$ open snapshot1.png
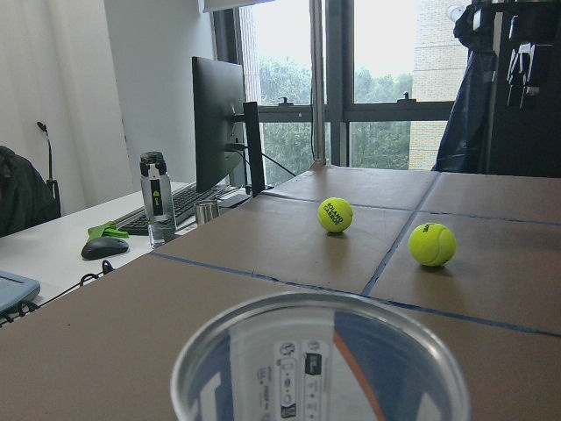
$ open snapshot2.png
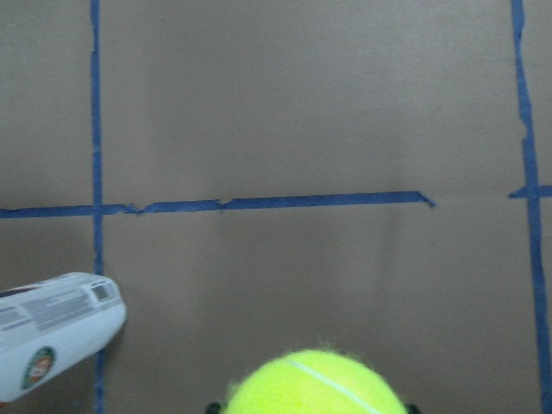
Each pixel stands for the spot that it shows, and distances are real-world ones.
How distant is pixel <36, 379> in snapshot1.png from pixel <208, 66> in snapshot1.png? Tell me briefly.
About 30.2 in apart.
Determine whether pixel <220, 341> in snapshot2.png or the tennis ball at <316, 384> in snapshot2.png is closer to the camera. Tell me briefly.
The tennis ball at <316, 384> in snapshot2.png, it seems.
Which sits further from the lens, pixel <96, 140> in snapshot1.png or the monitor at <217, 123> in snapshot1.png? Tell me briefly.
Pixel <96, 140> in snapshot1.png, it's more distant.
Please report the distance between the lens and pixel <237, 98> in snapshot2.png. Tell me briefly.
It's about 15.4 in away.
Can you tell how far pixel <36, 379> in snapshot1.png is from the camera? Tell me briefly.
Looks like 16.7 in.
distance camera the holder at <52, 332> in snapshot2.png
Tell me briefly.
Roughly 11.1 in.
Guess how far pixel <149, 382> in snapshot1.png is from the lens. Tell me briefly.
The camera is 16.3 in from pixel <149, 382> in snapshot1.png.
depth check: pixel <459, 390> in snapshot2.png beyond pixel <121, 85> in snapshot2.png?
no
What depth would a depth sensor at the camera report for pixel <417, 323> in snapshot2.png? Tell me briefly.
About 13.8 in from the camera.
